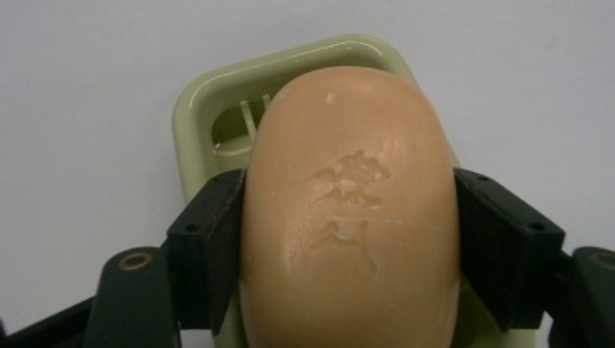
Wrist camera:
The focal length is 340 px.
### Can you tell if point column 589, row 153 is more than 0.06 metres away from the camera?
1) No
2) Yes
2)

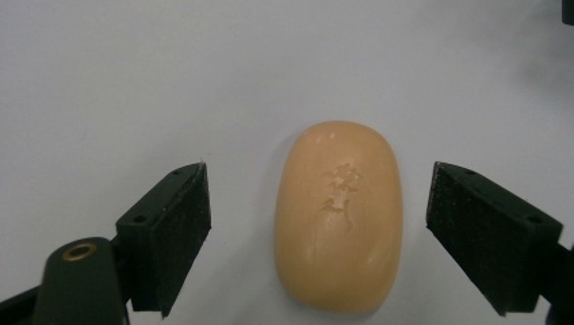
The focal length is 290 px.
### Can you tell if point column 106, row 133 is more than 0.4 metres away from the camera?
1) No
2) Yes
1)

